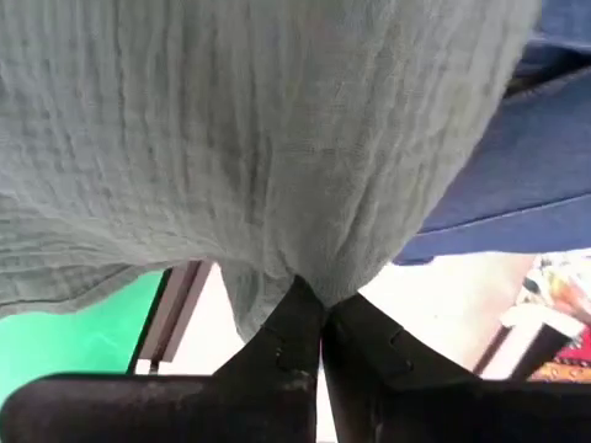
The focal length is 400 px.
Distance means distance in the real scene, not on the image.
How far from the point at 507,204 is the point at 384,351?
0.36m

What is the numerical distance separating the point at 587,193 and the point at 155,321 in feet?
1.29

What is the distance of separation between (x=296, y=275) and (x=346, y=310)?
0.03 meters

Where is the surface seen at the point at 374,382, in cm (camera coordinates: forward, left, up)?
(5.9, -1.2, -2.4)

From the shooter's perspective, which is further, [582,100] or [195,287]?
[582,100]

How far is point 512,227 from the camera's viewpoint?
39.3cm

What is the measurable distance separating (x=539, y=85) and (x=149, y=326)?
1.312ft

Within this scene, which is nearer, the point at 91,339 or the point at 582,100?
the point at 91,339

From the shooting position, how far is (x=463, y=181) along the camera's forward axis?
1.260 feet

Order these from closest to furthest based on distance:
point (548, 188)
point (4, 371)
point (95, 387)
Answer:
point (95, 387), point (4, 371), point (548, 188)

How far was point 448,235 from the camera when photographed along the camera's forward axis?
1.348 feet

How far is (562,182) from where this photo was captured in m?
0.38

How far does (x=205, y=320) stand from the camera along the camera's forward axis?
0.751ft

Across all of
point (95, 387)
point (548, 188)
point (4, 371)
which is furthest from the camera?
point (548, 188)

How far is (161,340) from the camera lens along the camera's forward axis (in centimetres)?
22.4

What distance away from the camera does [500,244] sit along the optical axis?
42.0cm

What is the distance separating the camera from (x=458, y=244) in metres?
0.42

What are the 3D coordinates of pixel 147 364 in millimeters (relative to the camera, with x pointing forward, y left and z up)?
(227, 87, -84)

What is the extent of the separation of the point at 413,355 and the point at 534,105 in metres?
0.39

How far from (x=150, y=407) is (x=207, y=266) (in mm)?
185

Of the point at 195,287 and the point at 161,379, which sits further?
the point at 195,287

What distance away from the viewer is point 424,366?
61mm

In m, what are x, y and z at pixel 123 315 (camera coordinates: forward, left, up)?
(0.208, 0.093, -0.051)
